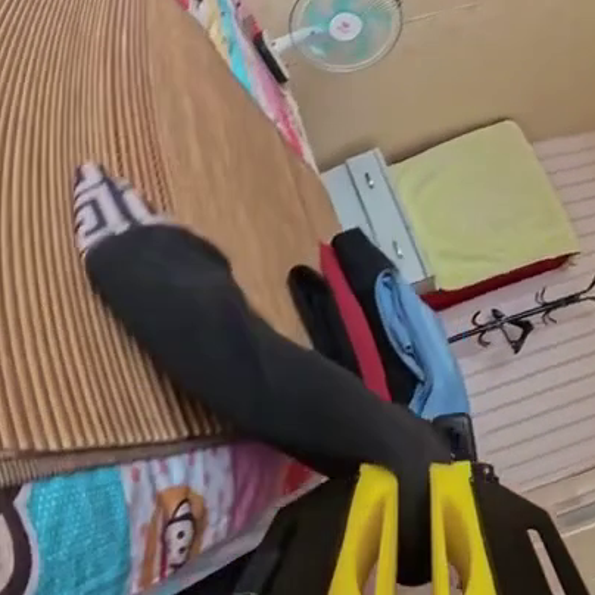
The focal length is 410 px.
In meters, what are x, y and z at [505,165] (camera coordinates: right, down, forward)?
(1.267, -0.962, 2.572)

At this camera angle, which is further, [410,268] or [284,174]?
[410,268]

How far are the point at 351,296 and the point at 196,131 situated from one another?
41.4 centimetres

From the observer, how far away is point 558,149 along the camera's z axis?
2850mm

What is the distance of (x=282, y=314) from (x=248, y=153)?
1.297ft

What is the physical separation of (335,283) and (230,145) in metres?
0.337

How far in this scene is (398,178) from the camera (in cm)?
277.6

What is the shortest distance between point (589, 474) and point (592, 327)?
107.6cm

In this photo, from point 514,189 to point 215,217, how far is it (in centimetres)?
248.5

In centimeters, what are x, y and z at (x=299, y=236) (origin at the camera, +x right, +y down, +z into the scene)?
(0.2, -14.2, 100.5)

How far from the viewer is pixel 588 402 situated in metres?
2.350

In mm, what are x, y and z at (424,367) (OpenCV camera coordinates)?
(226, 119, 719)

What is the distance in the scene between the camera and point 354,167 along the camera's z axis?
270.8cm

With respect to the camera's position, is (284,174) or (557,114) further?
(557,114)

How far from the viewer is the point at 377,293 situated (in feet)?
2.592

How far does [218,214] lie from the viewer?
614mm

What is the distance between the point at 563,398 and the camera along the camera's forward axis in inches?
95.20

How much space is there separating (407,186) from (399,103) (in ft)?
1.804

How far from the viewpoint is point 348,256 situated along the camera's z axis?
2.820 ft

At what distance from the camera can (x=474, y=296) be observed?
107.01 inches
